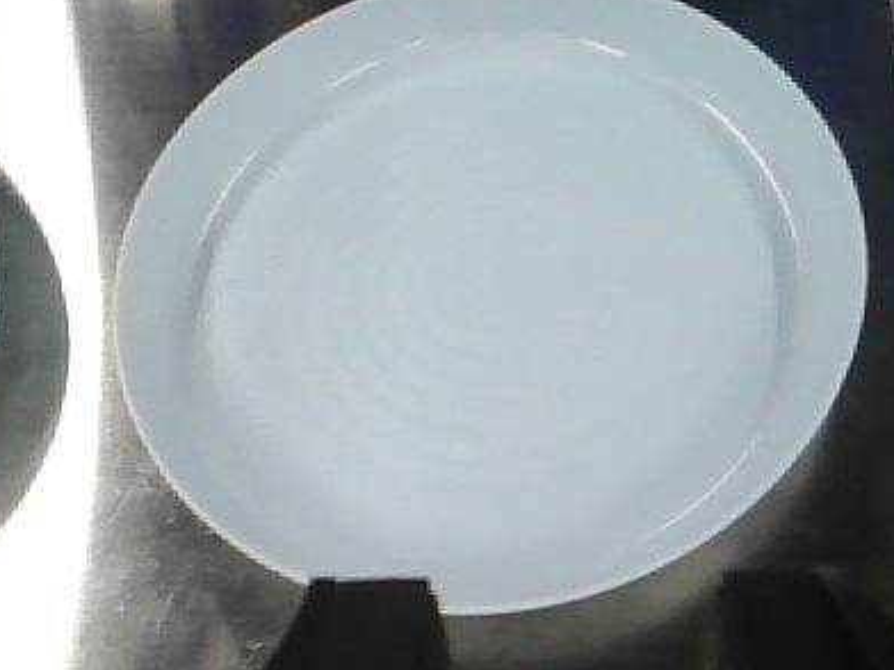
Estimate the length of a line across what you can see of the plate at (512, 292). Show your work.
True size ≈ 18.5 cm
Endpoints: (136, 208), (846, 367)
Size in the image = sqrt((846 - 136)^2 + (367 - 208)^2) = 728 px
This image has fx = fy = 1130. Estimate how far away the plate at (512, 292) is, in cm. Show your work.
Depth = focal length * true size / size in the image = 1130 * 18.5 / 728 = 28.7 cm
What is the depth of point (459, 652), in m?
0.254
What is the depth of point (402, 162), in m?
0.317
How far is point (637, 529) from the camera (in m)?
0.255
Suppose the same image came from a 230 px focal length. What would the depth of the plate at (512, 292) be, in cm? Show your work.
Depth = focal length * true size / size in the image = 230 * 18.5 / 728 = 5.8 cm
